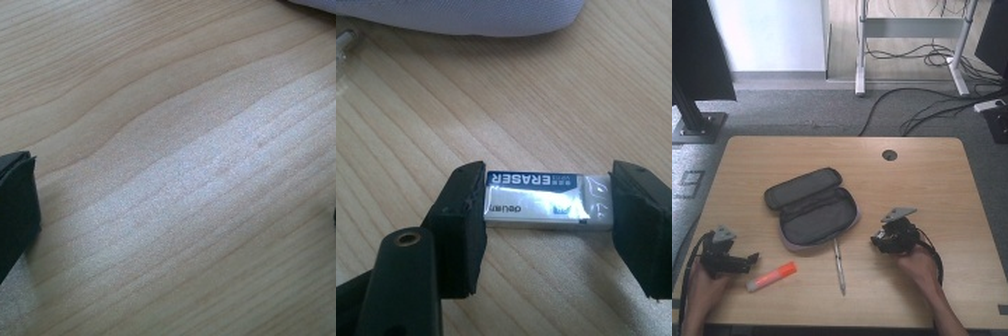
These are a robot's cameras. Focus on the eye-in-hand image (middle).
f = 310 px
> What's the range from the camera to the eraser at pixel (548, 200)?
0.085 m
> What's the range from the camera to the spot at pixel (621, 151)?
0.118 m
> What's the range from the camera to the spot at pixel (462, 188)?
0.080 m
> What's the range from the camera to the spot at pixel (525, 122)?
0.126 m
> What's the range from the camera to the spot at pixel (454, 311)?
0.100 m
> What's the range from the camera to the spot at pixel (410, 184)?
0.118 m
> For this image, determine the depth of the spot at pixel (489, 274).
0.103 m
